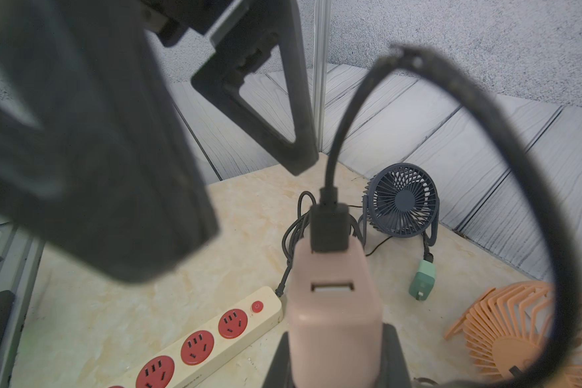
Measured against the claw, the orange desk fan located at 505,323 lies right.
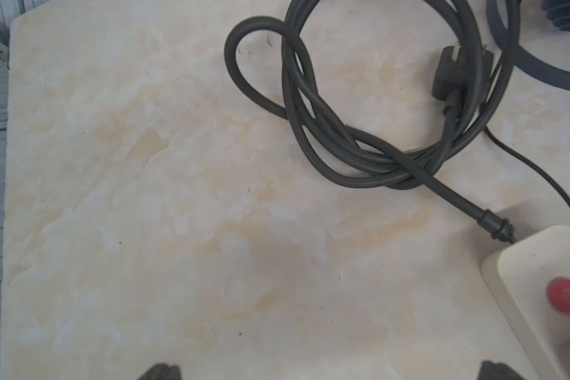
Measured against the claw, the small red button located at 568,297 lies right.
